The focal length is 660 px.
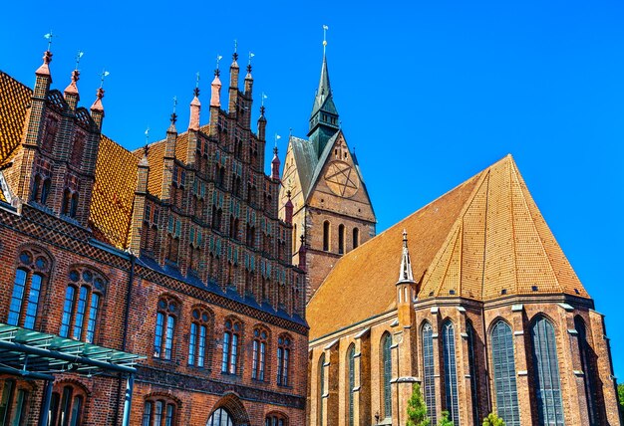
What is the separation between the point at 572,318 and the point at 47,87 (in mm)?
21811

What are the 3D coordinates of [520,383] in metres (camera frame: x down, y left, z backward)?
(6.94, -8.48, -26.94)

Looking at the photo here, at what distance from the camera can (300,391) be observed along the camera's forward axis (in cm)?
2598

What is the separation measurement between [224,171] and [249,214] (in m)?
2.00

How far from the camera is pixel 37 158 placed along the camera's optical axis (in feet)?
56.4

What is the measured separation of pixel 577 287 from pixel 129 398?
2088cm

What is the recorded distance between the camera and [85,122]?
19.3 metres

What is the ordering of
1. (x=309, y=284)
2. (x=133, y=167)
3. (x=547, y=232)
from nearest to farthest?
1. (x=133, y=167)
2. (x=547, y=232)
3. (x=309, y=284)

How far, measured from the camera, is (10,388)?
1579cm

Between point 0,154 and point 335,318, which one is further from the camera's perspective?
point 335,318

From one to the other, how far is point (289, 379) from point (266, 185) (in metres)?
7.83

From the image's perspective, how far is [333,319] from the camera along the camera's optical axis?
39.7 m

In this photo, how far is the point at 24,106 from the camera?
20.8 m

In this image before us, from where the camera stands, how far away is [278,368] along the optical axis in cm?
2541

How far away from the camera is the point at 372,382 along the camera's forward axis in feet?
110

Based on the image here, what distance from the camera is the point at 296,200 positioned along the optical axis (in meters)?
51.0

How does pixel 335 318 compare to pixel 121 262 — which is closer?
pixel 121 262

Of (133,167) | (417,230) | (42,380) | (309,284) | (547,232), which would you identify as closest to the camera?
(42,380)

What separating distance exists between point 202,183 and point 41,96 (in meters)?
7.15

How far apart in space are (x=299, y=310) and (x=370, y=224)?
2528 centimetres

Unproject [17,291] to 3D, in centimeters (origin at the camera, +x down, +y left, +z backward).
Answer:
(192, 722, -1627)

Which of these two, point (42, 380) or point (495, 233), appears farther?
point (495, 233)

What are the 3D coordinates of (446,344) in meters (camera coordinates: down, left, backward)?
(5.74, -5.82, -28.83)
